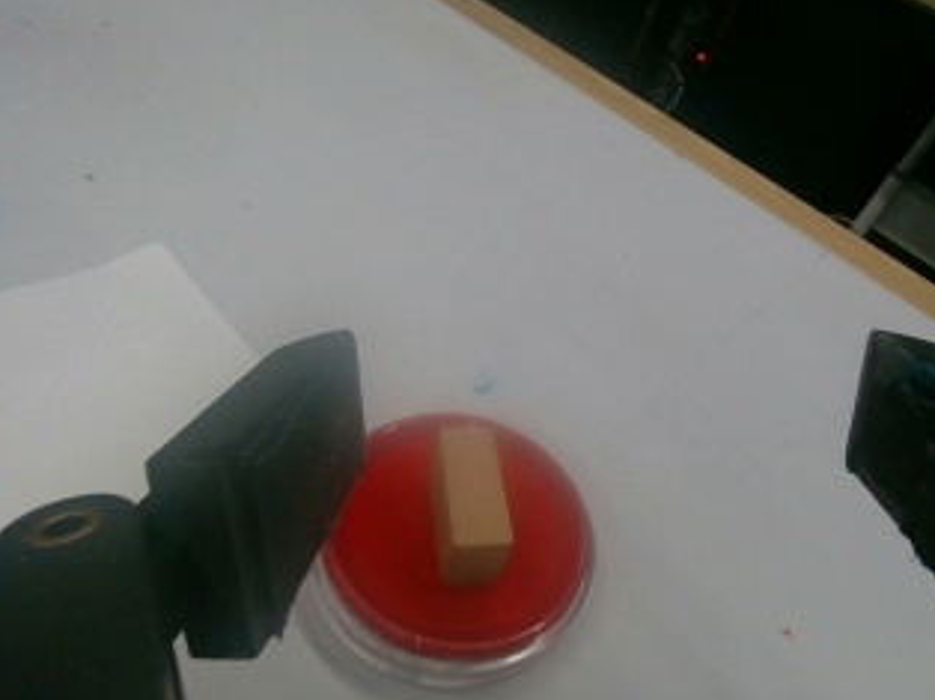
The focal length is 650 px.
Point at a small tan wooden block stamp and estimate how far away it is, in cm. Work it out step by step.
Pixel: (468, 501)
Edge pixels: (463, 426), (479, 583)
Span in the image = √((479 − 463)² + (583 − 426)²) = 158 px
Physical span ≈ 4.0 cm
Distance from the camera = focal length × physical span / span in the image = 650 × 4.0 / 158 = 16.5 cm
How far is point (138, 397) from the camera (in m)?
0.194
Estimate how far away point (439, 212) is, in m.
0.312
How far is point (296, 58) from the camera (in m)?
0.381
